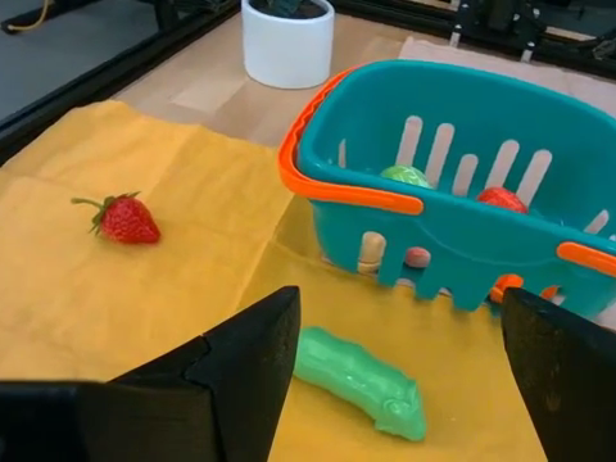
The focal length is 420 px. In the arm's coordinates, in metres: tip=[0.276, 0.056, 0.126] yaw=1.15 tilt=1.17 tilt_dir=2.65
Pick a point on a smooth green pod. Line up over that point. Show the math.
Smooth green pod: at (335, 365)
Spot straight below the gripper: below the picture
Error right in the picture ≈ -0.007 m
Error up in the picture ≈ 0.043 m
Picture right, in the arm's axes = (cos(yaw), sin(yaw)) = (cos(1.15), sin(1.15)) = (0.408, 0.913)
Picture up, in the arm's axes = (-sin(yaw), cos(yaw)) = (-0.913, 0.408)
Move = error right × picture right + error up × picture up = -0.007 × (0.408, 0.913) + 0.043 × (-0.913, 0.408) = (-0.042, 0.011) m
Goal = tip + move = (0.276, 0.056) + (-0.042, 0.011) = (0.234, 0.067) m
Distance to move = √((-0.042)² + 0.011²) = 0.043 m
Lined up already (within 0.02 m)? 0.043 ≥ 0.02, so no
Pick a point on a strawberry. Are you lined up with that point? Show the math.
Strawberry: at (125, 222)
Spot straight below the gripper: below the picture
Error right in the picture ≈ -0.146 m
Error up in the picture ≈ 0.134 m
Picture right, in the arm's axes = (cos(yaw), sin(yaw)) = (cos(1.15), sin(1.15)) = (0.408, 0.913)
Picture up, in the arm's axes = (-sin(yaw), cos(yaw)) = (-0.913, 0.408)
Move = error right × picture right + error up × picture up = -0.146 × (0.408, 0.913) + 0.134 × (-0.913, 0.408) = (-0.182, -0.079) m
Goal = tip + move = (0.276, 0.056) + (-0.182, -0.079) = (0.094, -0.023) m
Distance to move = √((-0.182)² + (-0.079)²) = 0.198 m
Lined up (within 0.02 m)? 0.198 ≥ 0.02, so no
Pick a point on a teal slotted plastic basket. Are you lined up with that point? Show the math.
Teal slotted plastic basket: at (454, 121)
Spot straight below the gripper: below the picture
Error right in the picture ≈ 0.075 m
Error up in the picture ≈ 0.235 m
Picture right, in the arm's axes = (cos(yaw), sin(yaw)) = (cos(1.15), sin(1.15)) = (0.408, 0.913)
Picture up, in the arm's axes = (-sin(yaw), cos(yaw)) = (-0.913, 0.408)
Move = error right × picture right + error up × picture up = 0.075 × (0.408, 0.913) + 0.235 × (-0.913, 0.408) = (-0.184, 0.164) m
Goal = tip + move = (0.276, 0.056) + (-0.184, 0.164) = (0.092, 0.220) m
Distance to move = √((-0.184)² + 0.164²) = 0.246 m
Lined up (within 0.02 m)? 0.246 ≥ 0.02, so no
